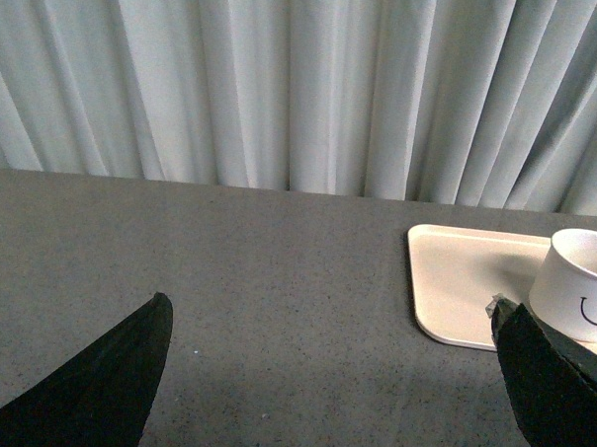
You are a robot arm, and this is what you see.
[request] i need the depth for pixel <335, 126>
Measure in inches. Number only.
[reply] 25.0
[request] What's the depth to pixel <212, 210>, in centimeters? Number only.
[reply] 63.9
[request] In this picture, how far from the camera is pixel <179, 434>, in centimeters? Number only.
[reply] 30.5
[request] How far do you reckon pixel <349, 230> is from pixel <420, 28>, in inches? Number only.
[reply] 11.5
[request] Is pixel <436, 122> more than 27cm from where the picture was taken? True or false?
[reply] true
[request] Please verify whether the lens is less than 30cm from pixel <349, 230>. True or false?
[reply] false
